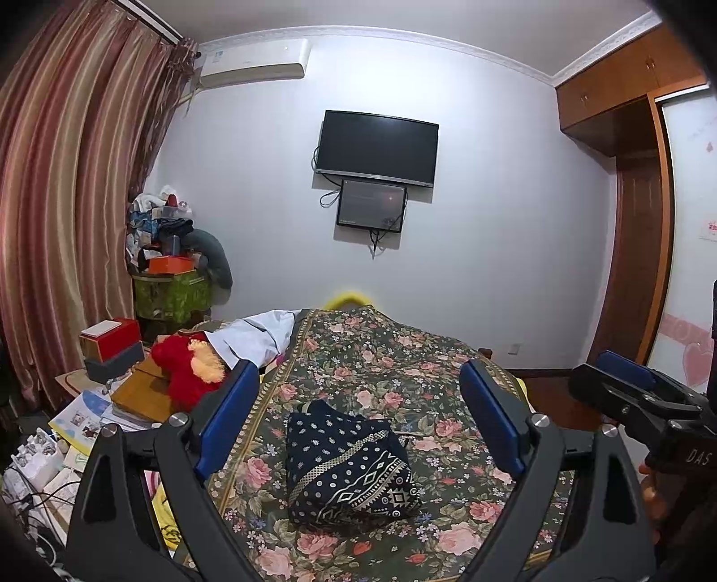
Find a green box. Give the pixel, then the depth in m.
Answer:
[172, 290], 1.346 m

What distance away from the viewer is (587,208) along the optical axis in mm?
1625

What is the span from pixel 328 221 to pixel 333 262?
0.269 metres

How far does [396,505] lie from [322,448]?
0.149 m

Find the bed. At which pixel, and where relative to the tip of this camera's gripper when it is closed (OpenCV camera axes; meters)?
(386, 358), offset (0.088, 0.203, 0.782)

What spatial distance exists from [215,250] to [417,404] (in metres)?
1.544

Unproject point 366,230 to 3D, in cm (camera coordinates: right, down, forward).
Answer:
(4.2, -37.0, 172.9)

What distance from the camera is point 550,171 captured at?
1.585 m

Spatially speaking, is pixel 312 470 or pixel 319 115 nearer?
pixel 312 470

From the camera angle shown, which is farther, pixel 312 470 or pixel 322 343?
pixel 322 343

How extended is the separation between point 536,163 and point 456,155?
66.7 centimetres

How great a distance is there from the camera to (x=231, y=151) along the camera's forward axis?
1618mm

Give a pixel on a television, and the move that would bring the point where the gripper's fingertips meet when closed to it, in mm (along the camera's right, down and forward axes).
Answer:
(376, 147), offset (103, -906, 1419)

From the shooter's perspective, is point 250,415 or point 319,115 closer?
point 250,415

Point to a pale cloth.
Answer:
(255,336)

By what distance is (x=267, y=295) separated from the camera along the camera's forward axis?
1.831 meters

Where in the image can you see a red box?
(111, 333)

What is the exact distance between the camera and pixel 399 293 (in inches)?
71.30

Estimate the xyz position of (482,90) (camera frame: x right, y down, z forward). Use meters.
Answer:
(0.901, -1.453, 1.483)

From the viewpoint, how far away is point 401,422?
22.15 inches

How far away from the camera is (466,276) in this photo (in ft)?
5.812

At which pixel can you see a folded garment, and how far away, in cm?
(350, 466), 35.6 cm

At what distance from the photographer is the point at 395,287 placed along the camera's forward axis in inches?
70.93
